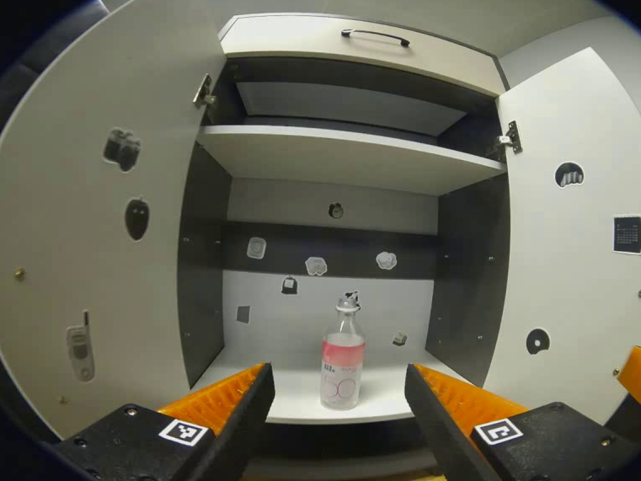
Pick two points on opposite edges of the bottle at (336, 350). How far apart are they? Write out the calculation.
Physical size ≈ 5.7 cm
Edge pixels: (321, 349), (364, 352)
Apparent size = √((364 - 321)² + (352 - 349)²) = 43 px
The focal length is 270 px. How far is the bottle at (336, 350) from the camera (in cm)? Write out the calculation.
Distance from the camera = focal length × physical size / apparent size = 270 × 5.7 / 43 = 35.8 cm
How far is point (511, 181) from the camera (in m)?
0.347
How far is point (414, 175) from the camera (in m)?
0.472
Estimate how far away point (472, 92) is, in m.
0.365
